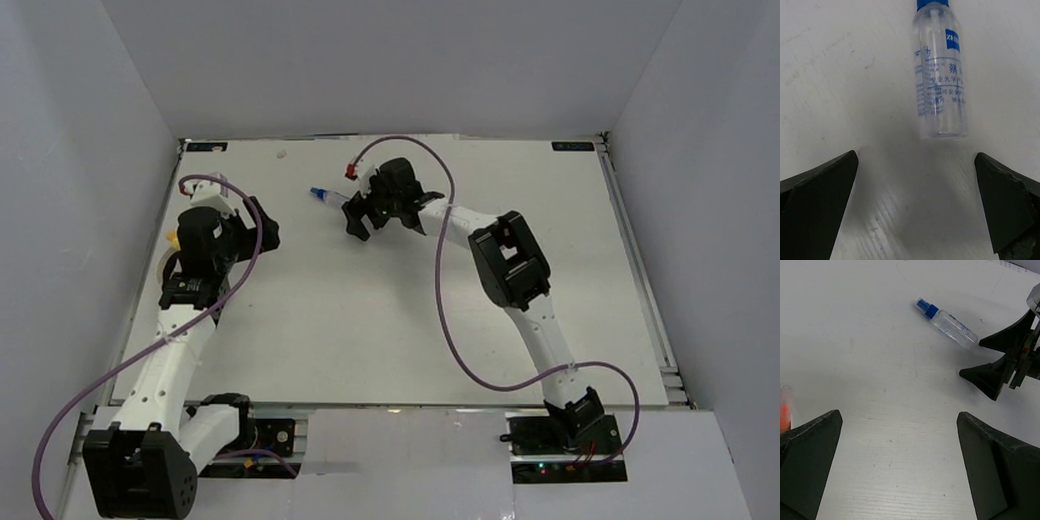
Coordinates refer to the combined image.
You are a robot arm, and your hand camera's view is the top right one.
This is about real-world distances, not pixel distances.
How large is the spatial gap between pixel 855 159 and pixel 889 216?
4.6 cm

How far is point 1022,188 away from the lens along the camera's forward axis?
8.2cm

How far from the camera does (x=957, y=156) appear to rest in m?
0.148

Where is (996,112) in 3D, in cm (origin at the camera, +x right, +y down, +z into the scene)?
(6.2, -1.3, 14.9)

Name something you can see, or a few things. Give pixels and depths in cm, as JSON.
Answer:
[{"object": "bottle", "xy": [938, 81], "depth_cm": 12.6}]

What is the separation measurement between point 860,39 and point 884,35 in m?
0.019

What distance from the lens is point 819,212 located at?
99 millimetres

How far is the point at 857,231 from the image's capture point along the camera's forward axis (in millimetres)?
150

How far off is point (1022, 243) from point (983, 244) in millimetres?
71

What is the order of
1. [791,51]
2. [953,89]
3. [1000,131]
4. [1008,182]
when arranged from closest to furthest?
[1008,182], [953,89], [1000,131], [791,51]

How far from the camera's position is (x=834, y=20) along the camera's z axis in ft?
0.558

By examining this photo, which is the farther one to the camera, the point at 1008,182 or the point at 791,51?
the point at 791,51

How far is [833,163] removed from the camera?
11.9 centimetres

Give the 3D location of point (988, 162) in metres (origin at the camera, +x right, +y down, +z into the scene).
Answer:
(0.046, 0.019, 0.120)

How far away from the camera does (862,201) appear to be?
0.498 feet

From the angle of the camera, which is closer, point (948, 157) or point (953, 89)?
point (953, 89)

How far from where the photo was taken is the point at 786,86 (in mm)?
168

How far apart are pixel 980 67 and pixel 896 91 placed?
0.211 ft
